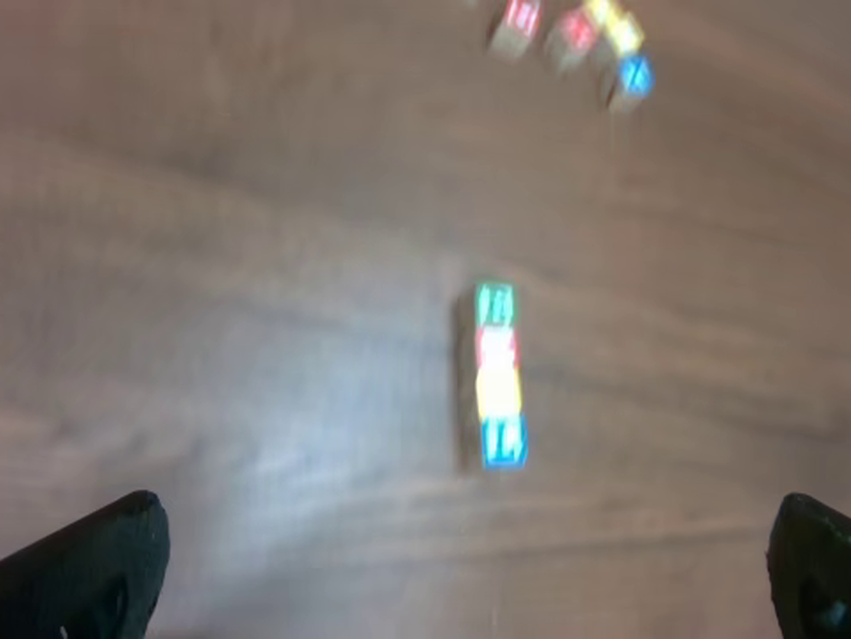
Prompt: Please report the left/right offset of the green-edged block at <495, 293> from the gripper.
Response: It's 2.4 centimeters to the right.

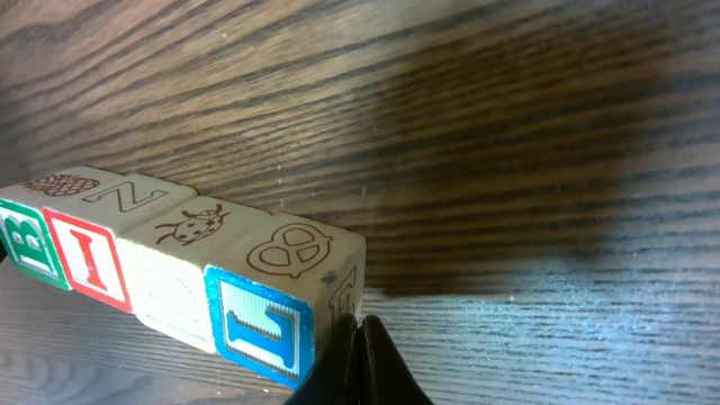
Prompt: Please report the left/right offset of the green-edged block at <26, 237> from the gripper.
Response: It's 10.6 centimeters to the left.

